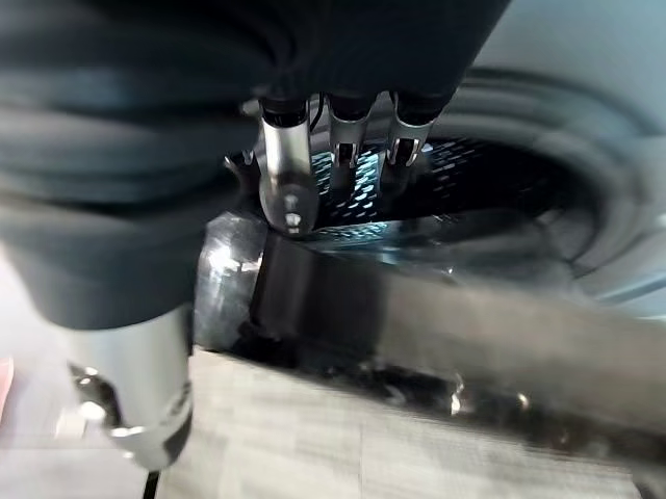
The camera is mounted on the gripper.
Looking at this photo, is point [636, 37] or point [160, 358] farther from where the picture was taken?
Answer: point [636, 37]
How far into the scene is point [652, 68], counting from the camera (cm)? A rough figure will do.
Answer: 10
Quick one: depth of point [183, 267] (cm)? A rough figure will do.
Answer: 6
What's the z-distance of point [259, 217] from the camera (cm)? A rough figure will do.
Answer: 18
